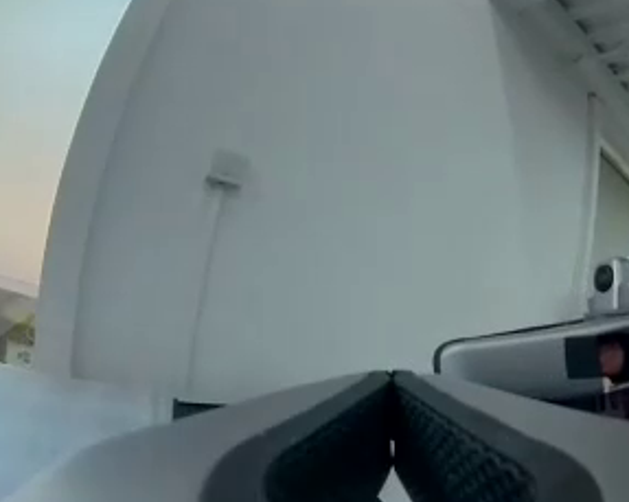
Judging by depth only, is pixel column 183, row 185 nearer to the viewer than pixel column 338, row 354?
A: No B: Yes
B: Yes
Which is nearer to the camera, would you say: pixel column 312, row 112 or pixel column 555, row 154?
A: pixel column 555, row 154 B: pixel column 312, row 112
B: pixel column 312, row 112
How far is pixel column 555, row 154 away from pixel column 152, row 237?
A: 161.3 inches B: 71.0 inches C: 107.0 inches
B: 71.0 inches
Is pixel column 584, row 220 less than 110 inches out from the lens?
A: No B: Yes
B: Yes
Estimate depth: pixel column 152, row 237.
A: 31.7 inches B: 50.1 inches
A: 31.7 inches
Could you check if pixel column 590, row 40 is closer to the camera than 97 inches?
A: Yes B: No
A: Yes
